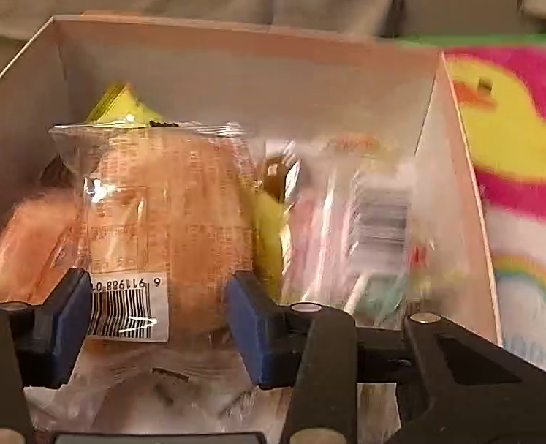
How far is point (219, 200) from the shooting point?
171mm

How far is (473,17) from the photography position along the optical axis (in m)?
0.661

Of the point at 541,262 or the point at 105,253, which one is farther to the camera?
the point at 541,262

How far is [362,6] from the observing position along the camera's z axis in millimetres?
674

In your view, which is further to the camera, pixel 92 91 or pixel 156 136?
pixel 92 91

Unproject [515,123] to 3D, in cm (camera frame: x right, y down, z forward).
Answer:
(15.4, -5.6, 31.4)

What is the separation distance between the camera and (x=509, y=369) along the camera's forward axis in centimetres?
7.9

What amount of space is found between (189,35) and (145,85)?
3.6 cm

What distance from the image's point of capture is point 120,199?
6.43 inches

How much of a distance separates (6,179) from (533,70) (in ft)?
1.154

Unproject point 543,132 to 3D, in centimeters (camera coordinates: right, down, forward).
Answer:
(17.2, -4.9, 30.9)

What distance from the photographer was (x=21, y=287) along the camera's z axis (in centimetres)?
17.0

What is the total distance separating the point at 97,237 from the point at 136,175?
0.075 feet

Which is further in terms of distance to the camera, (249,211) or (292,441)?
(249,211)

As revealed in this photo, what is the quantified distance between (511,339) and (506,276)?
3.4 cm

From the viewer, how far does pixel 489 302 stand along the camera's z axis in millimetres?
147

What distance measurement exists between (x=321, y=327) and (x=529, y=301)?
0.565 ft

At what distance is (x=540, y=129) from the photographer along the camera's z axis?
310mm

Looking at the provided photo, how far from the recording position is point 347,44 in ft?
0.800

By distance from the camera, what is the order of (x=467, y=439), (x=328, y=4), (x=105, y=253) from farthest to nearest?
(x=328, y=4)
(x=105, y=253)
(x=467, y=439)

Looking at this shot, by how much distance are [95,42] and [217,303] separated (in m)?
0.161

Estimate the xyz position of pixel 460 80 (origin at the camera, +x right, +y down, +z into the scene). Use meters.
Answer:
(0.128, -0.089, 0.342)

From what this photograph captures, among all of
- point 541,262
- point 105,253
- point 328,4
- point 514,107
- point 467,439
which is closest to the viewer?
point 467,439
